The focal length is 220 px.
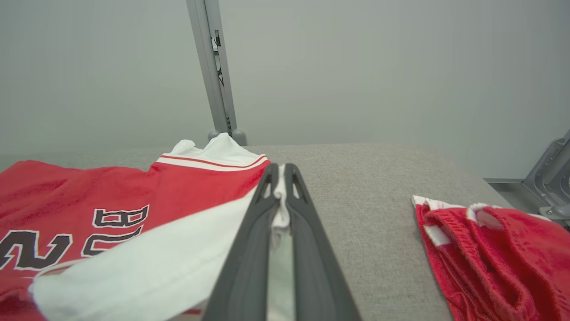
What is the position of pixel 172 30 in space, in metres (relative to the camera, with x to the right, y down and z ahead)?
(-0.256, -0.291, 0.491)

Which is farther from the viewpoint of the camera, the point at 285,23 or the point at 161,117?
the point at 161,117

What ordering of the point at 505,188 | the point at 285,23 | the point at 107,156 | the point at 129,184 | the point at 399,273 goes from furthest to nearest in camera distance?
the point at 505,188 → the point at 285,23 → the point at 107,156 → the point at 129,184 → the point at 399,273

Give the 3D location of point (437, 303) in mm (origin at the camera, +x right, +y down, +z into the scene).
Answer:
(116, 110, 158)

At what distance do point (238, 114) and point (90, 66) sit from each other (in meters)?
0.381

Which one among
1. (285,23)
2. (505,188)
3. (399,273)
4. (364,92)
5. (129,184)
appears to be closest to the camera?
(399,273)

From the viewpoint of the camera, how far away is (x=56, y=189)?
0.227 m

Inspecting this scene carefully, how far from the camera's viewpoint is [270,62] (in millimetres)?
536

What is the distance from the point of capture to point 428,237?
0.646ft

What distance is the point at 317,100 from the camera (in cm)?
58.5

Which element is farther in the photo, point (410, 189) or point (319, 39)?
point (319, 39)

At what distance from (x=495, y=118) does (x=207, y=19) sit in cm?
79.0

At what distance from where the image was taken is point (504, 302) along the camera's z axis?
121mm

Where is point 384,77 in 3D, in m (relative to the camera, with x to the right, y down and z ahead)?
(0.251, -0.200, 0.543)

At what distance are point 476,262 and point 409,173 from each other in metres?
0.156

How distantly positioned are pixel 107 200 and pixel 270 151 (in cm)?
21.6

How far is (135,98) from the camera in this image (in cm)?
57.5

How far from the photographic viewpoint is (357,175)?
283mm

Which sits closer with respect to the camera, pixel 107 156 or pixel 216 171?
pixel 216 171

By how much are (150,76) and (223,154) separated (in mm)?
391

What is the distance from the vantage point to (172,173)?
0.268m

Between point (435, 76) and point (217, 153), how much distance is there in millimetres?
554

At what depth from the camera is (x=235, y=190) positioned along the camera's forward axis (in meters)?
0.247
